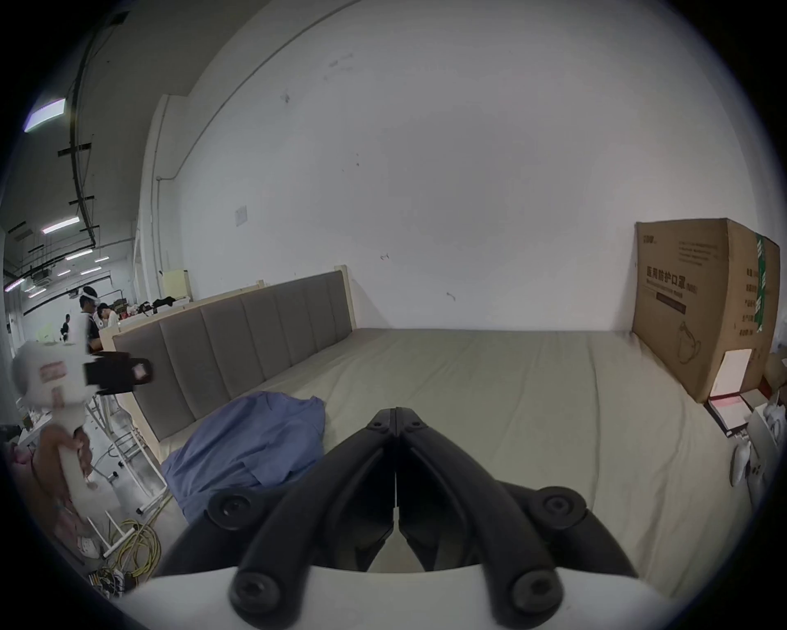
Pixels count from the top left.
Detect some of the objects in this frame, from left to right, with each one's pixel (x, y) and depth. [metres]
gray upholstered headboard: [203, 357], 0.595 m
blue cloth: [262, 439], 0.462 m

